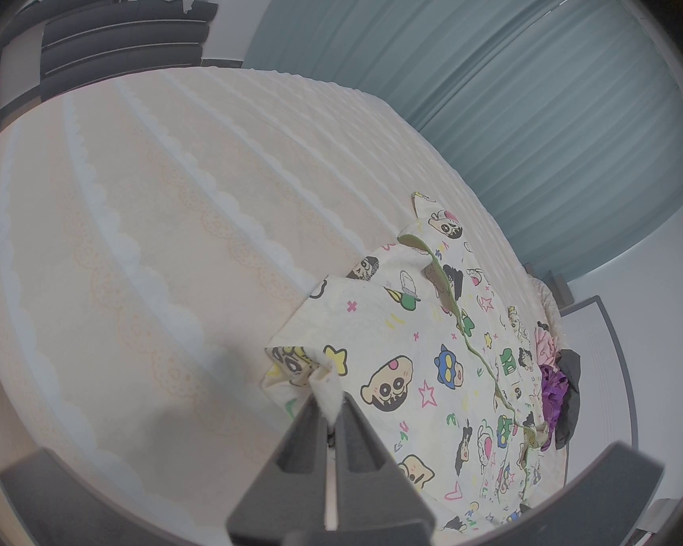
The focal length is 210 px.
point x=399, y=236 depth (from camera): 0.250 m.
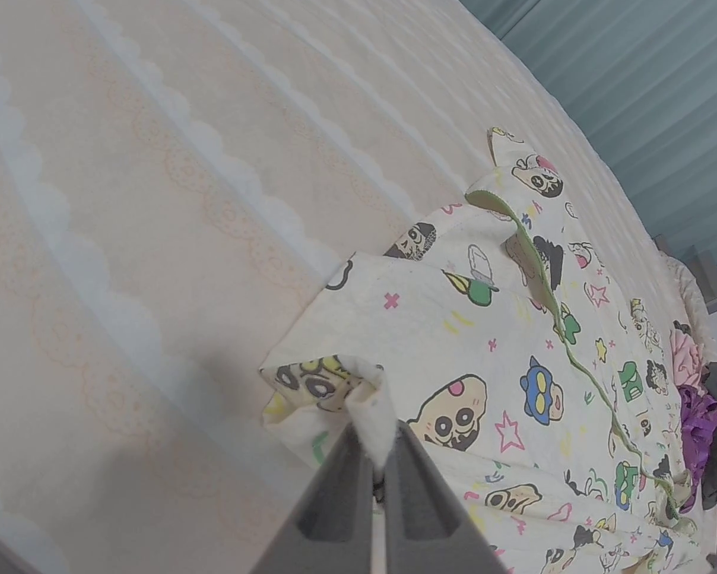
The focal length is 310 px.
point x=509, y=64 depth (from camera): 0.649 m.
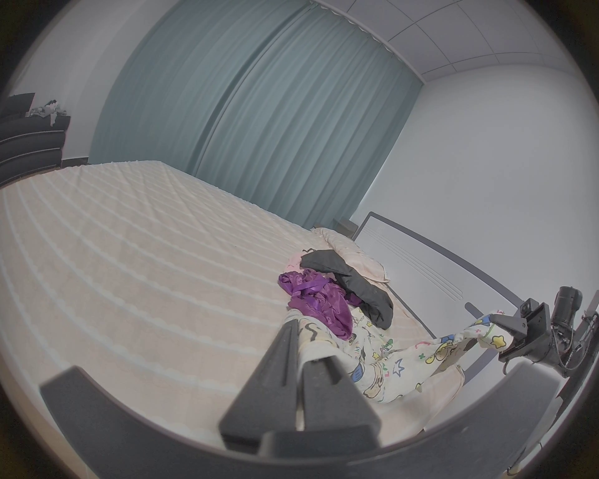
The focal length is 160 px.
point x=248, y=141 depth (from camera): 1.326 m.
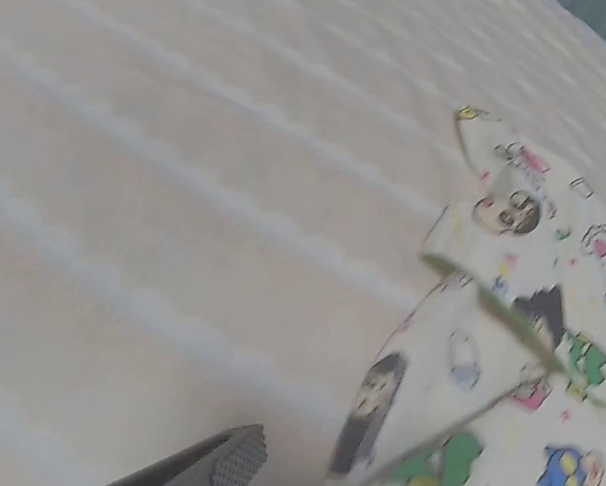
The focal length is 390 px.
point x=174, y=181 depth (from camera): 0.234 m.
